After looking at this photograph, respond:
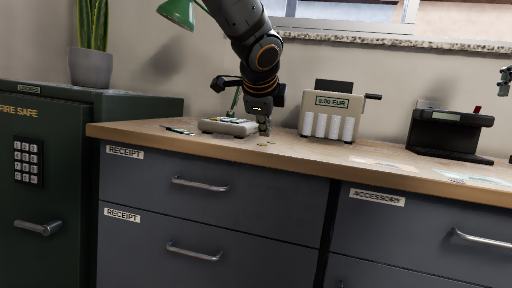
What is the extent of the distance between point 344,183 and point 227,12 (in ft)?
1.238

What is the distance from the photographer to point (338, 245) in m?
0.557

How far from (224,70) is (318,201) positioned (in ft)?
2.559

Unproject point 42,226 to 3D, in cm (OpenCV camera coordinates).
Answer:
(-58.4, 22.6, 74.6)

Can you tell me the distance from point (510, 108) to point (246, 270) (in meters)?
1.044

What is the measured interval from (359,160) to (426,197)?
0.136 metres

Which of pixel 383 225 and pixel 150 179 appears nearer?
pixel 383 225

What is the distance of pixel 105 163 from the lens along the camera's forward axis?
0.657 meters

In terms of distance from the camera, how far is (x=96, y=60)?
3.232 ft

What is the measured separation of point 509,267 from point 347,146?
1.341ft

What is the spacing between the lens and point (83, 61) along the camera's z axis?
968mm

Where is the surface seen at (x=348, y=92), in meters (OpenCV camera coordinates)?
(0.291, -0.162, 0.859)

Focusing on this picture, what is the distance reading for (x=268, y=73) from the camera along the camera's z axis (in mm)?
447

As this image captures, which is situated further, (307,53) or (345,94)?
(307,53)

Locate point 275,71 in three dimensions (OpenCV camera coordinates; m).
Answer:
(0.032, -0.120, 0.453)

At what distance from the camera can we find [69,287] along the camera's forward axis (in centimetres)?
80.8

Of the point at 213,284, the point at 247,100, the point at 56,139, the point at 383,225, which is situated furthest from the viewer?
the point at 56,139

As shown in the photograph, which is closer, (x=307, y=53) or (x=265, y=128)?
(x=265, y=128)

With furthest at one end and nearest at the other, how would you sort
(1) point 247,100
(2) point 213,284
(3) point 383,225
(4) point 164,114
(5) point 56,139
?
1. (4) point 164,114
2. (5) point 56,139
3. (2) point 213,284
4. (3) point 383,225
5. (1) point 247,100

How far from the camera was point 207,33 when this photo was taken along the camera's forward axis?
1148 mm

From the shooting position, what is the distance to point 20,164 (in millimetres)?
772

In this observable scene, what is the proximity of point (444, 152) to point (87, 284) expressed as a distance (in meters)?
1.134

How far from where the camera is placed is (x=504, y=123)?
3.130 ft
